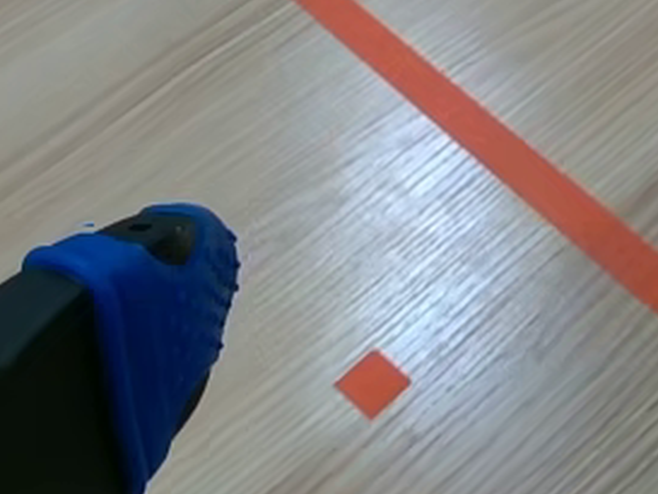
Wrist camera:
extra depth of pixel (x=526, y=410) over pixel (x=80, y=343) - 8.7 inches
pixel (x=449, y=20) camera depth - 16.6 inches
camera-nearest of pixel (x=574, y=459) and pixel (x=61, y=165) - pixel (x=574, y=459)
distance camera to pixel (x=642, y=369) - 12.7 inches
